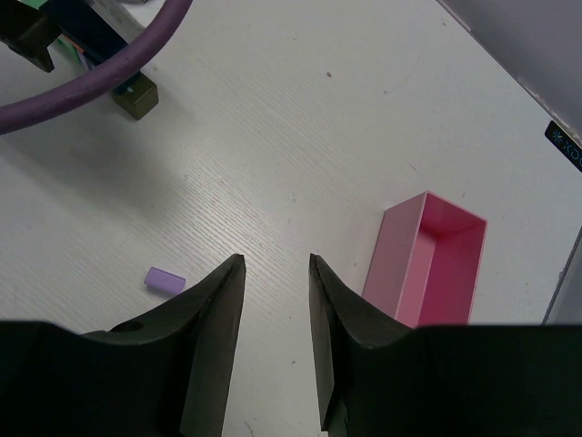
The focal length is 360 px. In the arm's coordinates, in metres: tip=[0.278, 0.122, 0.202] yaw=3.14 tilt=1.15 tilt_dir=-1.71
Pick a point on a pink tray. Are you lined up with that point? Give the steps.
Pink tray: at (427, 259)
Spot straight below the gripper: (223, 289)
Offset right in the picture ≈ 0.221 m
Offset up in the picture ≈ 0.037 m
Picture right, in the arm's axes = (cos(yaw), sin(yaw)) = (cos(3.14), sin(3.14)) = (-1.000, 0.002)
Picture up, in the arm's axes = (-sin(yaw), cos(yaw)) = (-0.002, -1.000)
Move = offset right × picture right + offset up × picture up = 0.221 × (-1.000, 0.002) + 0.037 × (-0.002, -1.000) = (-0.221, -0.037) m
New position = tip + move = (0.278, 0.122) + (-0.221, -0.037) = (0.057, 0.085) m
Length of the move = √((-0.221)² + (-0.037)²) = 0.224 m
Lined up (within 0.02 m)? 0.224 ≥ 0.02, so no
